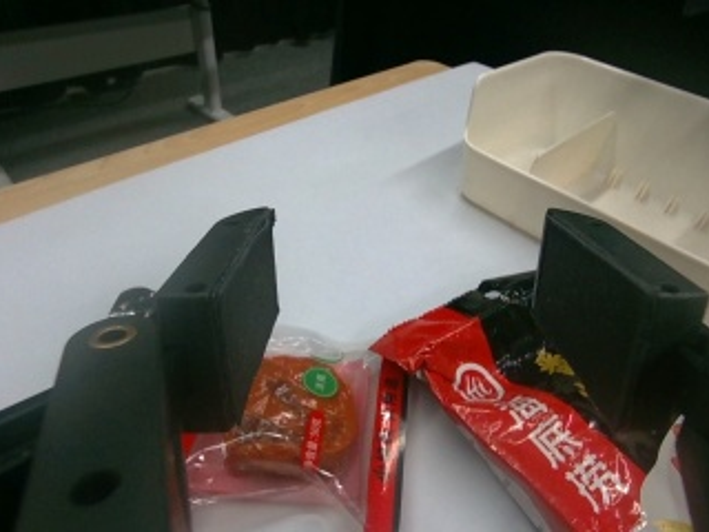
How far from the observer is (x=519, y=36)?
4.125 feet

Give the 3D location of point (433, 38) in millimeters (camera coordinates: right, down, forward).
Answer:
(238, -685, 1437)

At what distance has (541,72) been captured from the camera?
0.40 meters

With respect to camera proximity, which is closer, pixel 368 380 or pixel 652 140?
pixel 368 380

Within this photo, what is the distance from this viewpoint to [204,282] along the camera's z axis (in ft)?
0.26

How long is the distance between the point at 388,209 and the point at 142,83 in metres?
2.11

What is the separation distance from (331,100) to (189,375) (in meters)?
0.51

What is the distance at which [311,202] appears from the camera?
14.54 inches

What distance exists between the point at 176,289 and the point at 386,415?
0.540 feet

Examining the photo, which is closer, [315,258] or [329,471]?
[329,471]

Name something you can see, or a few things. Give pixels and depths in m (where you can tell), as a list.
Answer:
- red-and-black pouch (526, 422): 0.203 m
- small clear packet (295, 417)

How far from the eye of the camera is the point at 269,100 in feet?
6.70

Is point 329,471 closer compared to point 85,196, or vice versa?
point 329,471

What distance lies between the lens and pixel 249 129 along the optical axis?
0.48 m

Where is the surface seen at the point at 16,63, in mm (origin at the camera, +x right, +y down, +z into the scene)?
(-978, -588, 1431)

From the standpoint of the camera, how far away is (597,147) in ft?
1.32

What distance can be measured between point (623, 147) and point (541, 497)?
0.32 metres

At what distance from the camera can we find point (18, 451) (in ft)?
0.22
